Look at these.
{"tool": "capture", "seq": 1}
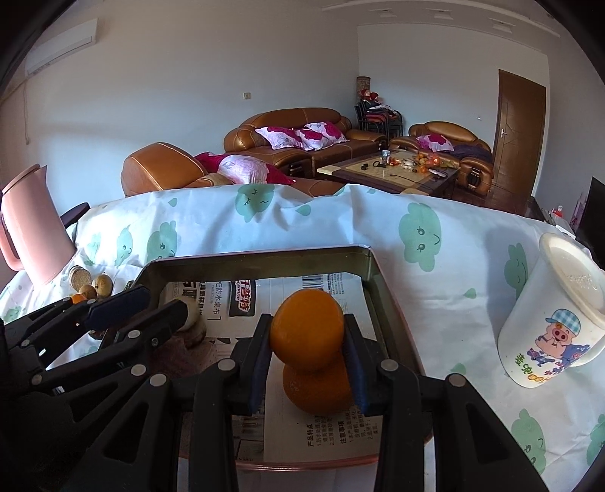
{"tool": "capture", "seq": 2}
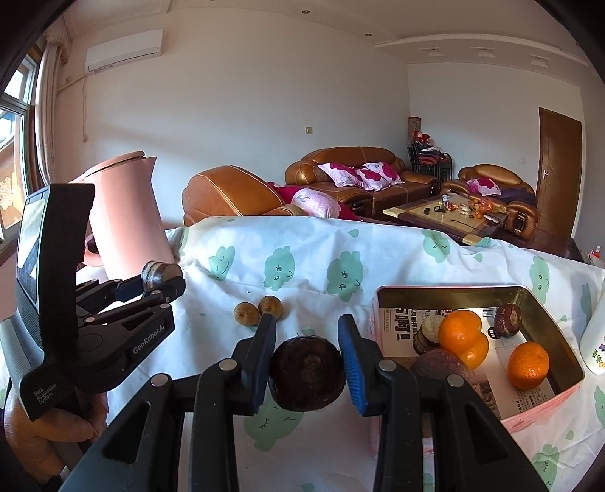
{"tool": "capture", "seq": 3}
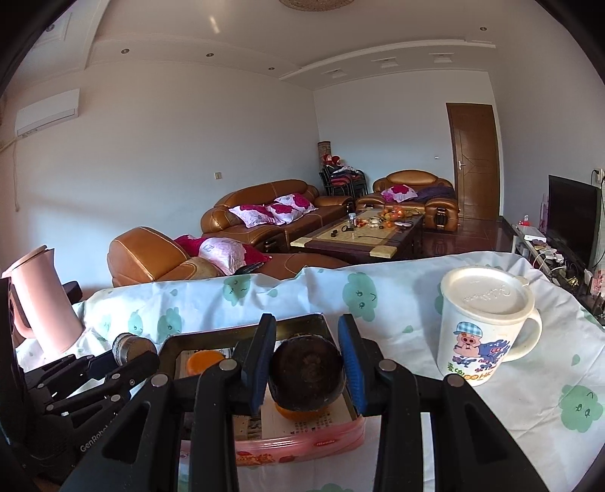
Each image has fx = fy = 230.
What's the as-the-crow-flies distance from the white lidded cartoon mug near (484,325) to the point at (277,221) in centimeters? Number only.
249.4
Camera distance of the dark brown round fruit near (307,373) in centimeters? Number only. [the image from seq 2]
9.4
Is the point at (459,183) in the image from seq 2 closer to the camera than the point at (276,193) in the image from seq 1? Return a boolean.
False
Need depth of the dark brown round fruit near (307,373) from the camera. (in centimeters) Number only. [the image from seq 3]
9.5
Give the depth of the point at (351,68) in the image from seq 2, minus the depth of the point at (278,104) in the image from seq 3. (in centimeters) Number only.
-80.0
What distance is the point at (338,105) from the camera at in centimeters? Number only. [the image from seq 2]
266.8
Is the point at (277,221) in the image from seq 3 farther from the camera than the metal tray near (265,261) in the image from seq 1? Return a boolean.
True
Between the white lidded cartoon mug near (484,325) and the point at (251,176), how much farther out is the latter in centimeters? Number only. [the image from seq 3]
297.7
